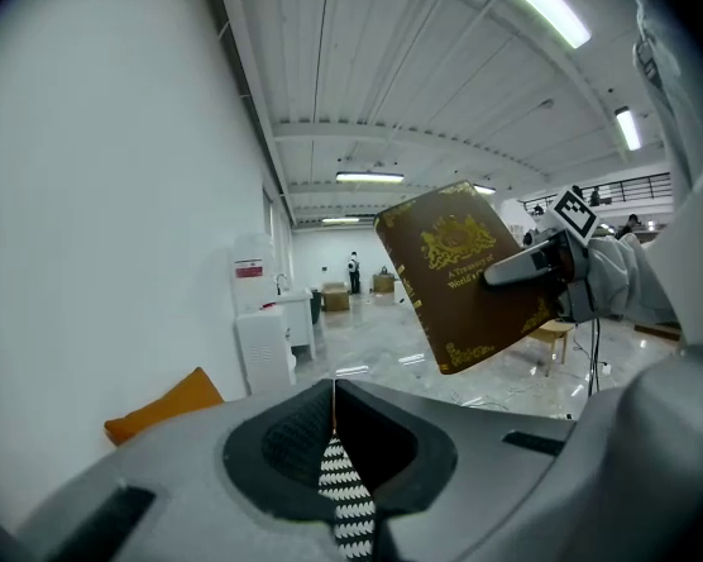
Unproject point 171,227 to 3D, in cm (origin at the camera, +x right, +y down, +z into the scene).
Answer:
(-64.5, -20.5, 50.7)

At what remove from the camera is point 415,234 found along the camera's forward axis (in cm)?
24.3

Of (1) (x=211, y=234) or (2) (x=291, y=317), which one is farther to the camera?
(2) (x=291, y=317)

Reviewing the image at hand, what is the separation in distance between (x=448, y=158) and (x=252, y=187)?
10.155 feet

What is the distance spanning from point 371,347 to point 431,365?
0.837 metres

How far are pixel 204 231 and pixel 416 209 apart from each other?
0.959m

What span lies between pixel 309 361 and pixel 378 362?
82.3 cm

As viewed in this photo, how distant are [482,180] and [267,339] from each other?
16.205ft

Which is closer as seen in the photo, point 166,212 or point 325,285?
point 166,212

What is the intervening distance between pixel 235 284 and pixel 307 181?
312.9cm

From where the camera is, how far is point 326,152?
8.232ft

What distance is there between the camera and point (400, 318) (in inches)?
142.14

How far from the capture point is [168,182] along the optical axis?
0.473 meters

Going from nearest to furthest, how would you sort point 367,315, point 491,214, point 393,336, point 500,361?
point 491,214 → point 500,361 → point 393,336 → point 367,315

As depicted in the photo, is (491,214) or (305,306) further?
(305,306)

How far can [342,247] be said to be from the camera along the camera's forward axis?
5050 millimetres

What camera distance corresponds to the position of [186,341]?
547 mm

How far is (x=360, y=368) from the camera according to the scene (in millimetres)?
1944

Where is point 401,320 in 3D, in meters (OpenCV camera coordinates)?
(0.931, 0.732, 3.470)

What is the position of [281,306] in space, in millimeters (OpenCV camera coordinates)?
(-456, 169, 1180)

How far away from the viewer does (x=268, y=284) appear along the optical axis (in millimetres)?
1075

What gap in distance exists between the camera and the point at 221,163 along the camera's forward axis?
0.932 metres

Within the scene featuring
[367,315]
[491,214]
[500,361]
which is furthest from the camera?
[367,315]
